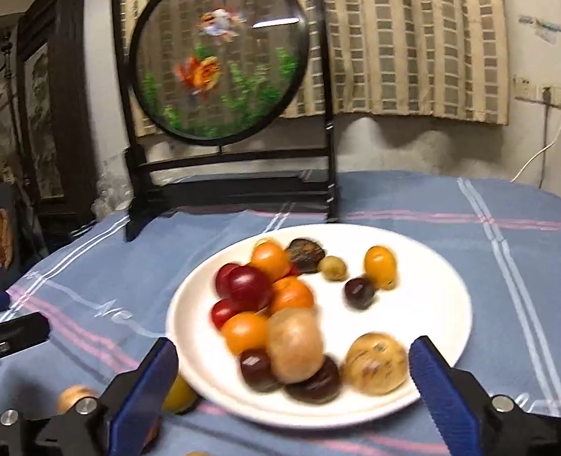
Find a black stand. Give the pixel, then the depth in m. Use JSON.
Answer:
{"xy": [224, 52], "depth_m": 0.398}

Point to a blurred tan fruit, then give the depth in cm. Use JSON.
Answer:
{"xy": [297, 348], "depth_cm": 16.4}

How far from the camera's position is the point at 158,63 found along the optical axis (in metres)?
0.424

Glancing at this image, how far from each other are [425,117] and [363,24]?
0.366 meters

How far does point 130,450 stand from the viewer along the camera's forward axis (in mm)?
60

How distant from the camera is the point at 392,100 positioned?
2.785 feet

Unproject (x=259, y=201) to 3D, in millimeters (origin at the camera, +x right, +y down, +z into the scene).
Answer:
(-32, -42, 483)

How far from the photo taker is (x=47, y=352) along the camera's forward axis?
9.51 inches

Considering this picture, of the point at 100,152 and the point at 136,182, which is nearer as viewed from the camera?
the point at 136,182

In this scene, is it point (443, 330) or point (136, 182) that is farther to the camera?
point (136, 182)

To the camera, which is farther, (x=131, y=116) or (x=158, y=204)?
(x=158, y=204)

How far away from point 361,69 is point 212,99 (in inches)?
26.13

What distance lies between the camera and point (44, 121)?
1.226 meters

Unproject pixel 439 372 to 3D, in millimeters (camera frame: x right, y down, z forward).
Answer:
(48, 43, 77)

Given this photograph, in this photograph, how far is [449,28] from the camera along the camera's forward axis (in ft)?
2.094

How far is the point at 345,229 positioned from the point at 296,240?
61 millimetres

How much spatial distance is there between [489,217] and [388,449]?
1.147 feet

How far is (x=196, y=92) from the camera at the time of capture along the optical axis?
0.435 metres

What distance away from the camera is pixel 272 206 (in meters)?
0.522

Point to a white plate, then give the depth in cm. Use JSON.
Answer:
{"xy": [451, 290], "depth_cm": 23.4}
